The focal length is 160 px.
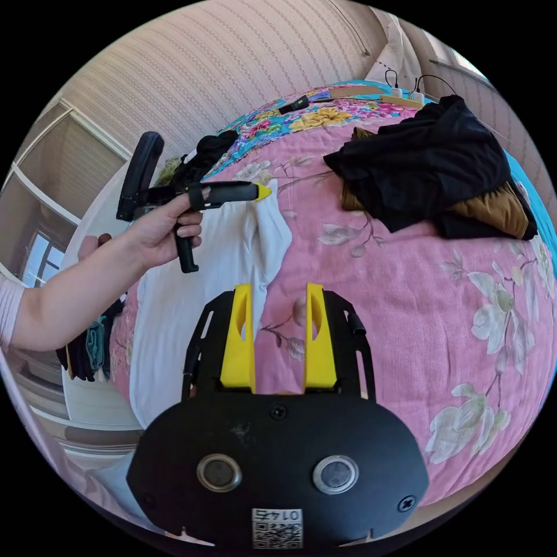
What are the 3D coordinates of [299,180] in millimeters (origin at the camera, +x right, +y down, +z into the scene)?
(32, -172, 234)

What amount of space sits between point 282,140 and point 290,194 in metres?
0.27

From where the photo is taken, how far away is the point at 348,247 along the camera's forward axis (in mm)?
166

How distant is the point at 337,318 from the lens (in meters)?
0.09

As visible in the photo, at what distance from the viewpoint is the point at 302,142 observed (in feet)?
0.93

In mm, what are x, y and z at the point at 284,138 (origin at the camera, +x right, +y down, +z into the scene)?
(14, -396, 333)

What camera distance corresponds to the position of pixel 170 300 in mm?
303

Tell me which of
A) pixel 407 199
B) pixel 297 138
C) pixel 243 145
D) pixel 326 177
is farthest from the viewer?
pixel 243 145

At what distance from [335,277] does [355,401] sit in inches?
5.14

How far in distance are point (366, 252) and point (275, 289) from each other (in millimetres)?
109

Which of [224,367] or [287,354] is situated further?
[287,354]

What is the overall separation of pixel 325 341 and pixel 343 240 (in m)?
0.14

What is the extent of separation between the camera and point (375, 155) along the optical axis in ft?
0.45

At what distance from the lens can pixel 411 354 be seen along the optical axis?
0.341ft

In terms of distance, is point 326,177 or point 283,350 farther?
point 326,177

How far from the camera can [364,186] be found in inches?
6.45

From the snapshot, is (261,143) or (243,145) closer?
(261,143)

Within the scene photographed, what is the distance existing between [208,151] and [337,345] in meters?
0.75

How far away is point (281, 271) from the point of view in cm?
19.5

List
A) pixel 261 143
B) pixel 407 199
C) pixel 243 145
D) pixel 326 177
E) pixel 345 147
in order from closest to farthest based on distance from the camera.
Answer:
pixel 407 199 < pixel 345 147 < pixel 326 177 < pixel 261 143 < pixel 243 145

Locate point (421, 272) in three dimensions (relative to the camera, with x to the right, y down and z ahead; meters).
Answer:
(0.137, -0.012, 0.121)

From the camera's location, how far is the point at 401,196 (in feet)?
0.45

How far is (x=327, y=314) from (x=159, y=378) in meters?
0.35
